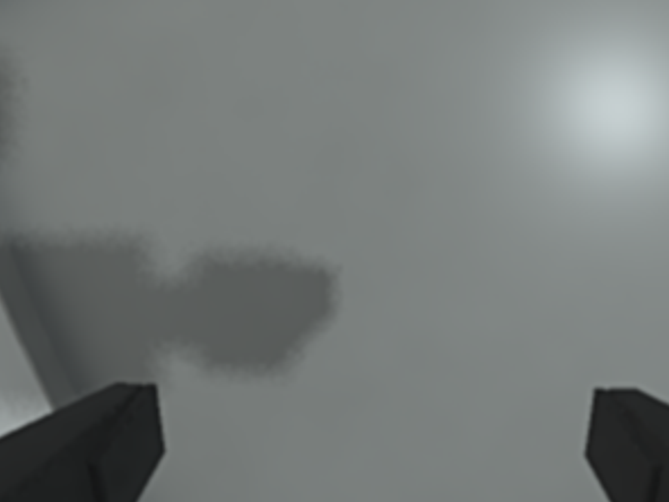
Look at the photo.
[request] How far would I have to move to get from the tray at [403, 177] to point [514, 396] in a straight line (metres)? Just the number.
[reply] 0.094
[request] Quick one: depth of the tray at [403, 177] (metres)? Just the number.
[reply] 0.225
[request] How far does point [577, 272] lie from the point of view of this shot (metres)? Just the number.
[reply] 0.226
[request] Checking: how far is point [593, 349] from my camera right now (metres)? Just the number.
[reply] 0.232
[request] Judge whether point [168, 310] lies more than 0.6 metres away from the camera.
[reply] No
